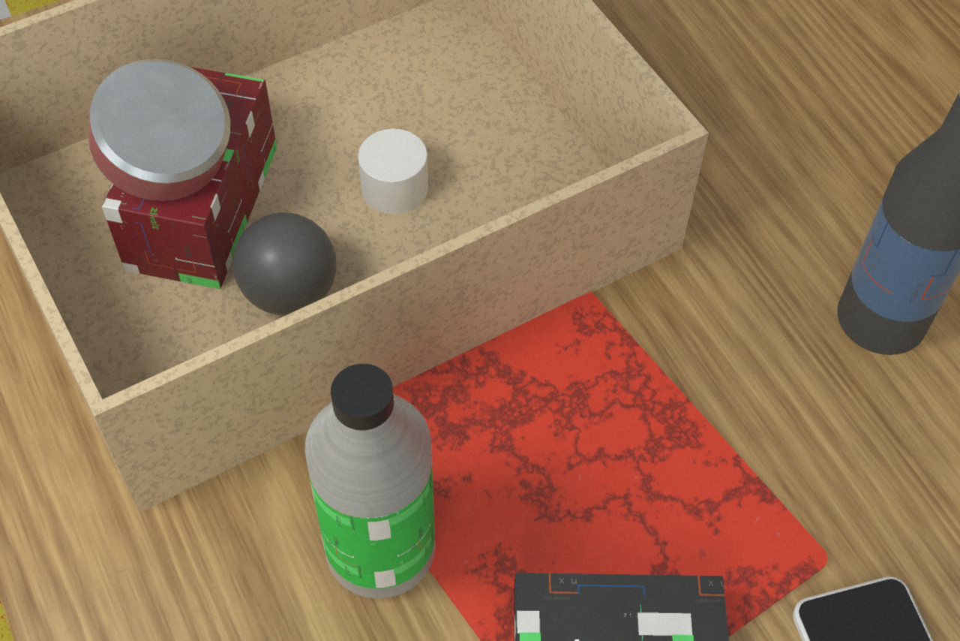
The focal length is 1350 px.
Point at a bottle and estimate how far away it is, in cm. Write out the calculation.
Location: (372, 485)
Edge pixels: (311, 483), (432, 477)
Span in the image = sqrt((432 - 311)^2 + (483 - 477)^2) = 121 px
Actual span: about 6.2 cm
Depth = focal length * actual span / span in the image = 1350 * 6.2 / 121 = 69.2 cm
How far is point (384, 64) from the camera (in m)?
1.017
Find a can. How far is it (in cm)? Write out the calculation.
Location: (158, 129)
Edge pixels: (90, 112), (226, 147)
Span in the image = sqrt((226 - 90)^2 + (147 - 112)^2) = 140 px
Actual span: about 8.4 cm
Depth = focal length * actual span / span in the image = 1350 * 8.4 / 140 = 81.0 cm
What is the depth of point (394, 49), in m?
1.026
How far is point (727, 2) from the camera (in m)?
1.062
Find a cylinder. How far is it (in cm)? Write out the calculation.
Location: (393, 171)
Edge pixels: (391, 129), (394, 213)
Span in the image = sqrt((394 - 391)^2 + (213 - 129)^2) = 84 px
Actual span: about 5.8 cm
Depth = focal length * actual span / span in the image = 1350 * 5.8 / 84 = 93.2 cm
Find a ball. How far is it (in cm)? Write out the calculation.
Location: (284, 263)
Edge pixels: (236, 283), (330, 240)
Span in the image = sqrt((330 - 236)^2 + (283 - 240)^2) = 103 px
Actual span: about 6.5 cm
Depth = focal length * actual span / span in the image = 1350 * 6.5 / 103 = 85.2 cm
